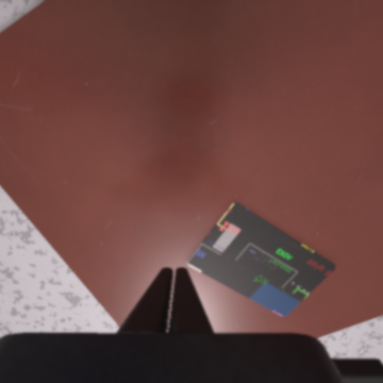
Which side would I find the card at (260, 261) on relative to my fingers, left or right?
Right
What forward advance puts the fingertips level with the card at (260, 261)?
34 mm
